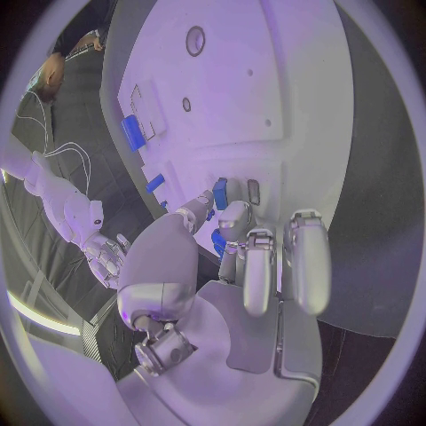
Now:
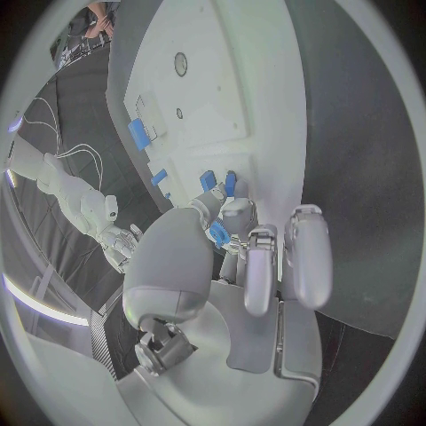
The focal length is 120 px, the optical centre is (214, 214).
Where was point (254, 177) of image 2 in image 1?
[282, 189]
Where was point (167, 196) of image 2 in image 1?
[163, 204]
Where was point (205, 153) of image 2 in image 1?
[217, 156]
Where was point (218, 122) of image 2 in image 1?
[244, 116]
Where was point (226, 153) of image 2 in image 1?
[248, 157]
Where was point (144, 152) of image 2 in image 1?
[137, 153]
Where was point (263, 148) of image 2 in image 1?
[298, 156]
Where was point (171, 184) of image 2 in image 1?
[169, 191]
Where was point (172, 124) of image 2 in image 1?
[175, 119]
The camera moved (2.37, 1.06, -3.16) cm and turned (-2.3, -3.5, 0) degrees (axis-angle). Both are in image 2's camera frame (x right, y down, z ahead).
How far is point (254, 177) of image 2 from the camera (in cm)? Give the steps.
In image 1: (282, 189)
Lens distortion: too large to triangulate
Depth ~ 12.5 cm
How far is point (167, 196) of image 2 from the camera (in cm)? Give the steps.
In image 1: (163, 204)
Lens distortion: small
Corrected for the turn = (163, 204) rotated by (2.3, 3.5, 0) degrees = (171, 199)
Shift in x = 171 - 167 = 4 px, too small to triangulate
Depth ~ 32.7 cm
